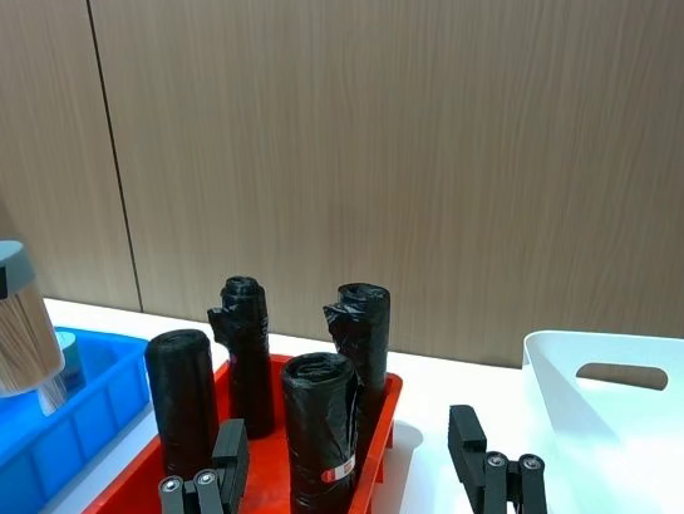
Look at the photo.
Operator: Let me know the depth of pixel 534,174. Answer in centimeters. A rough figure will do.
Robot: 52 centimeters
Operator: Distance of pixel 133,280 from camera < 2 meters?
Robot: Yep
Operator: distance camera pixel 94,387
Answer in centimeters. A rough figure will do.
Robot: 45 centimeters
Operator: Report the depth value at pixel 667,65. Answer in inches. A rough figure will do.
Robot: 18 inches
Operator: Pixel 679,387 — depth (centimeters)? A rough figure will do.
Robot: 43 centimeters
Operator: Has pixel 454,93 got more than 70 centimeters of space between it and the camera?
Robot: Nope
